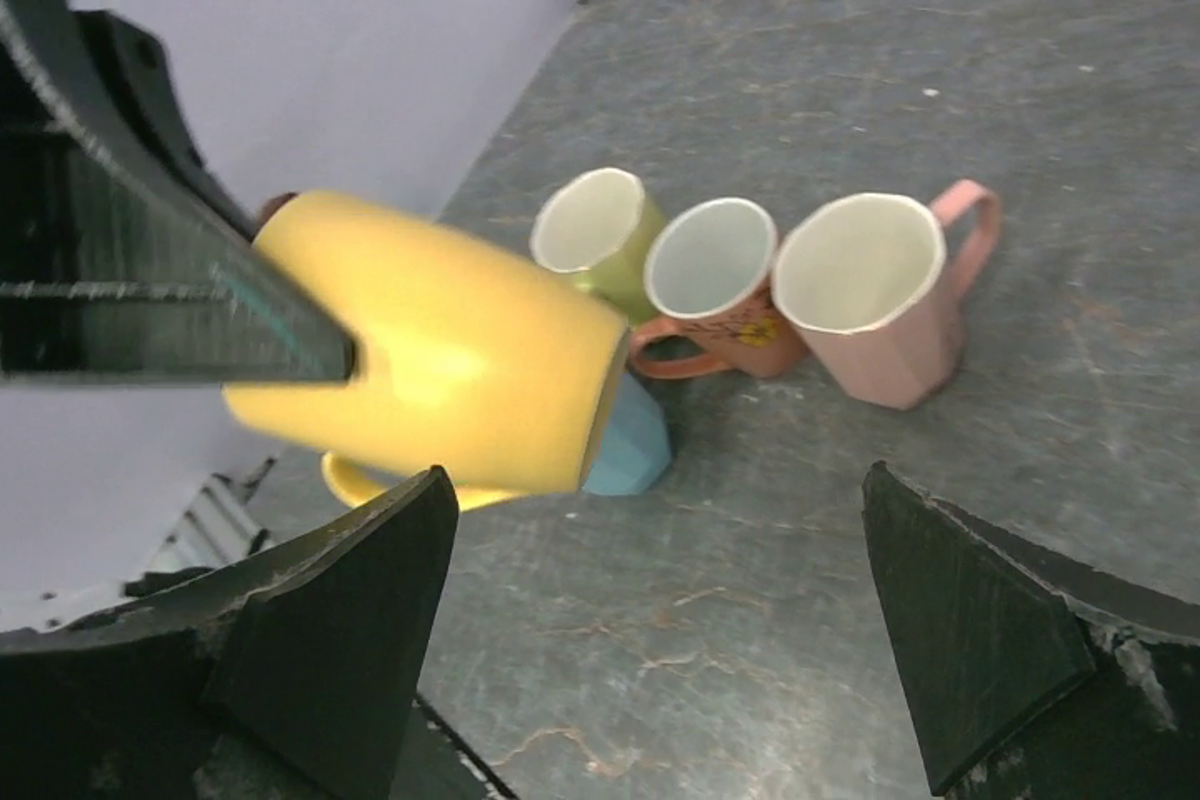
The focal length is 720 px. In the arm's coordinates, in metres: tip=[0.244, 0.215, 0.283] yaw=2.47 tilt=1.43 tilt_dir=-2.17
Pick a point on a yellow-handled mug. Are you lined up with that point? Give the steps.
Yellow-handled mug: pixel (474, 395)
Spot straight below the gripper: (914, 679)
Offset right in the image ~ -0.058 m
Offset up in the image ~ 0.039 m
Image right, in the arm's axes = (cos(yaw), sin(yaw)) = (cos(2.47), sin(2.47)) = (-0.783, 0.622)
Image up, in the arm's axes = (-sin(yaw), cos(yaw)) = (-0.622, -0.783)
Move = offset right * image right + offset up * image up = -0.058 * (-0.783, 0.622) + 0.039 * (-0.622, -0.783) = (0.021, -0.067) m
Target = tip + move = (0.244, 0.215) + (0.021, -0.067) = (0.265, 0.148) m
Length of the move = sqrt(0.021**2 + (-0.067)**2) = 0.070 m
Lined up (within 0.02 m)? 0.070 >= 0.02, so no
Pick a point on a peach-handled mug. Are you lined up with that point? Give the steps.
Peach-handled mug: pixel (872, 287)
Spot straight below the gripper: (914, 679)
Offset right in the image ~ 0.024 m (as if seen from straight overhead; perspective puts the point's pixel left of the landing spot)
Offset up in the image ~ 0.182 m
Image right, in the arm's axes = (cos(yaw), sin(yaw)) = (cos(2.47), sin(2.47)) = (-0.783, 0.622)
Image up, in the arm's axes = (-sin(yaw), cos(yaw)) = (-0.622, -0.783)
Move = offset right * image right + offset up * image up = 0.024 * (-0.783, 0.622) + 0.182 * (-0.622, -0.783) = (-0.132, -0.128) m
Target = tip + move = (0.244, 0.215) + (-0.132, -0.128) = (0.112, 0.087) m
Length of the move = sqrt((-0.132)**2 + (-0.128)**2) = 0.184 m
Lined up (within 0.02 m)? 0.184 >= 0.02, so no
